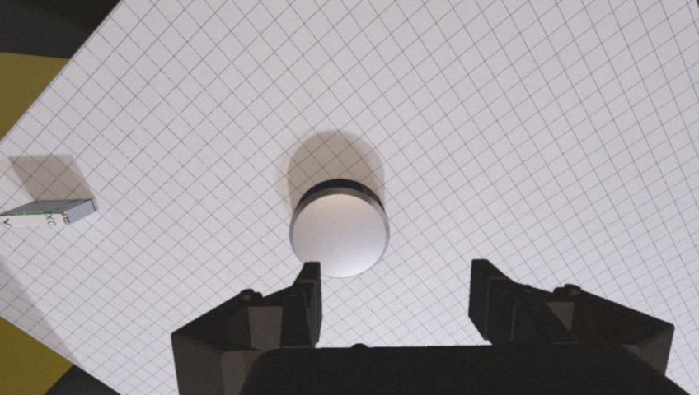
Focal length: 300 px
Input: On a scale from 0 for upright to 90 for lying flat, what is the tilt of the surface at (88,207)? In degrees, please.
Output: 0 deg
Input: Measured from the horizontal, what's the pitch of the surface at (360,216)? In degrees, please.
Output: 0 deg
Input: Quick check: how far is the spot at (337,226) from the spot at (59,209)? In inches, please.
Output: 8.9 in
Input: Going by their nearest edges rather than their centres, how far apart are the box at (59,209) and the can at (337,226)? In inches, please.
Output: 6.9 in
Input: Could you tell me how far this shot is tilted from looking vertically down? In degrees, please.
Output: 20 deg
